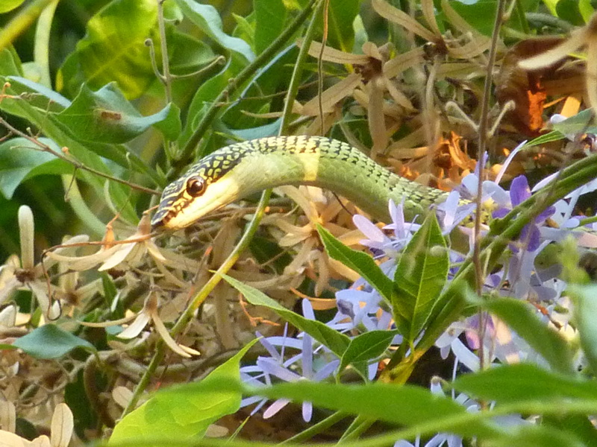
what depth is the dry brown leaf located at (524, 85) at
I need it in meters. The depth is 0.346 m.
